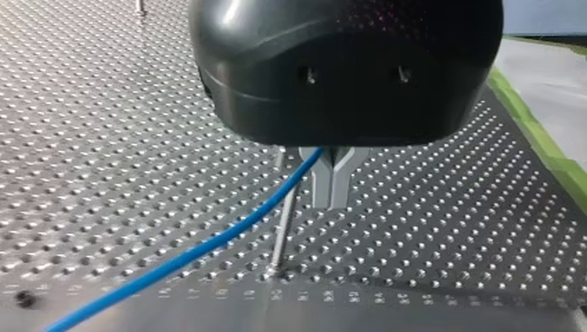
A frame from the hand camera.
The distance between the lens and the thin post near (284, 224) is 29.6 cm.
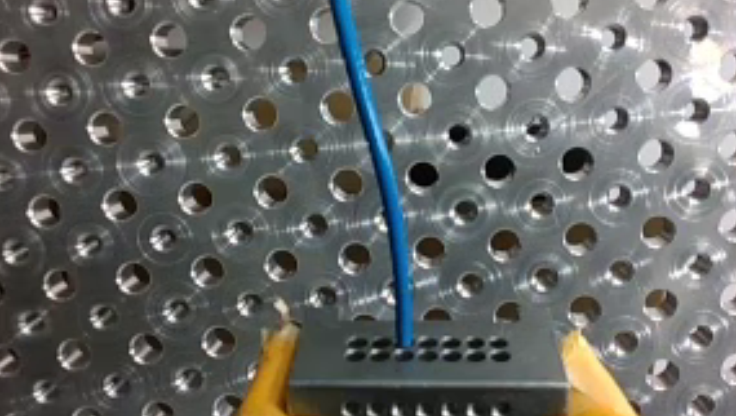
The distance between the lens and pixel (293, 42) is 19.9 cm.
